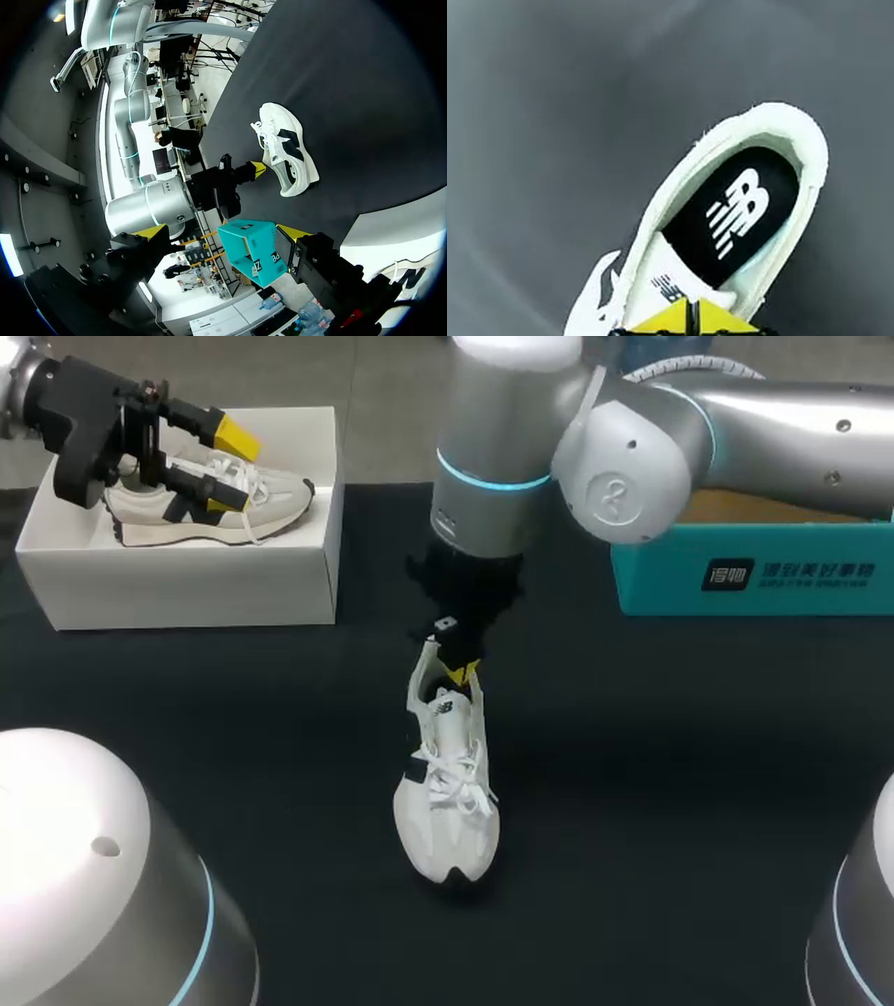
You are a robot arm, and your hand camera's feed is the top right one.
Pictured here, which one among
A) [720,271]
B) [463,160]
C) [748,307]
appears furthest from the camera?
[463,160]

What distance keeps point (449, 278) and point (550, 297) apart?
0.171 meters

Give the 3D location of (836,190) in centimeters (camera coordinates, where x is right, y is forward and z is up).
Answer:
(13.3, 22.2, -1.6)

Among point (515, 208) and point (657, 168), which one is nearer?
point (657, 168)

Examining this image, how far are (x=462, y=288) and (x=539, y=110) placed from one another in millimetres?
236

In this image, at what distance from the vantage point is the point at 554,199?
10.71 inches

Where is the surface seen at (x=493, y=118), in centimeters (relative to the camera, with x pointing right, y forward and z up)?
(-19.7, 29.9, 5.7)

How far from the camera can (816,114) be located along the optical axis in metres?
0.231

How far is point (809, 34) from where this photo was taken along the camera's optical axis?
23.8cm

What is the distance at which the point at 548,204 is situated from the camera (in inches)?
10.75

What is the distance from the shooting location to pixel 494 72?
1.005 ft

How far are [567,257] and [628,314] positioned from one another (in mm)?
131

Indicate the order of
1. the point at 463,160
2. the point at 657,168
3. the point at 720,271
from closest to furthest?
the point at 720,271
the point at 657,168
the point at 463,160

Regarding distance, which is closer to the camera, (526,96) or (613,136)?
(613,136)

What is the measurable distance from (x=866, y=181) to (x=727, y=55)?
16.0cm

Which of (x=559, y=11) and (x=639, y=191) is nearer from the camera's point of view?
(x=639, y=191)

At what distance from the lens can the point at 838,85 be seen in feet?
0.750

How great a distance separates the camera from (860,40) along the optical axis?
0.744ft

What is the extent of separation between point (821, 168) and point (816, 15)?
0.615 ft

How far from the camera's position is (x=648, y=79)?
26.3 cm

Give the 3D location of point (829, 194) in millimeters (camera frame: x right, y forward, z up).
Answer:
(126, 223, -20)

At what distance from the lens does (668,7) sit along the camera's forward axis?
0.875 feet

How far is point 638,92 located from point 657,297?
177mm
